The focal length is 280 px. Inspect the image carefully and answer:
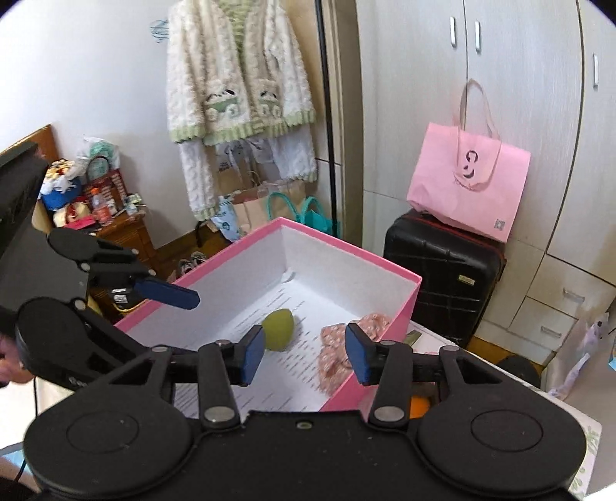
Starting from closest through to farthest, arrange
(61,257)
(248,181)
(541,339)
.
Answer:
(61,257) < (541,339) < (248,181)

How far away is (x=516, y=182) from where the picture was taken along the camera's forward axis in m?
0.560

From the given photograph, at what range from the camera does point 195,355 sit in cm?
8.8

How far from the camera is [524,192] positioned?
0.641 metres

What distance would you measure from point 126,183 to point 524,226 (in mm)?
1768

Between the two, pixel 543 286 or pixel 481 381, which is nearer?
pixel 481 381

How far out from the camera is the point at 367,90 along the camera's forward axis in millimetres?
806

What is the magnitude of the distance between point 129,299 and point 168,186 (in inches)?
28.87

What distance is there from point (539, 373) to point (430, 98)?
1141 millimetres

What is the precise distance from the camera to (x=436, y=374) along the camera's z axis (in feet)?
0.265

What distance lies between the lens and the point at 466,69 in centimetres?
56.2

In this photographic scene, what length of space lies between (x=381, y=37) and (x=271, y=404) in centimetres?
97.7

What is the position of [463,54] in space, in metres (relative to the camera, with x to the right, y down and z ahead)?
(0.445, -0.590, 0.538)

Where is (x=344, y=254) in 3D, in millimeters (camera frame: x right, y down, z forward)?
(48, -15, 335)

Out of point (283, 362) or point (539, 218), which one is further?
point (539, 218)

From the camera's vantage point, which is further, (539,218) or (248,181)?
(248,181)

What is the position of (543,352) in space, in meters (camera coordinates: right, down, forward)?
(0.970, 0.343, 0.821)

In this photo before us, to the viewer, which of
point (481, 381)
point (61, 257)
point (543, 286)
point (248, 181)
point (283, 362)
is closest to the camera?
point (481, 381)

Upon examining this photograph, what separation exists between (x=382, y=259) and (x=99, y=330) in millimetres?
266

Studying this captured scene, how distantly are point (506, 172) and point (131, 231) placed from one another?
4.526 feet

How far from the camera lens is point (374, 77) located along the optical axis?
763mm

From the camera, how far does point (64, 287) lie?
13.1 centimetres

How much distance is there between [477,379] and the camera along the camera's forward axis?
7.4 centimetres
